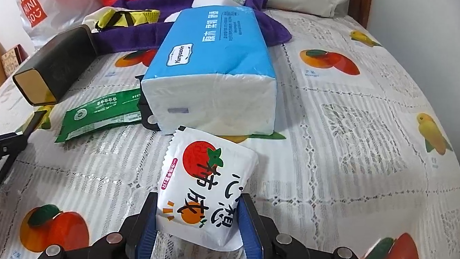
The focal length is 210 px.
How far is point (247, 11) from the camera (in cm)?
18.5
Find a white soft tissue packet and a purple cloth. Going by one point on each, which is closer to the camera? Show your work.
White soft tissue packet: pixel (205, 172), depth ≈ 11.2 cm
Purple cloth: pixel (148, 36), depth ≈ 26.2 cm
Comparison: 11.2 < 26.2
Closer to the camera: white soft tissue packet
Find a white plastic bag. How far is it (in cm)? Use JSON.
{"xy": [53, 2], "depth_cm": 33.0}
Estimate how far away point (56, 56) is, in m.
0.21
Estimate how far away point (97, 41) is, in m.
0.28
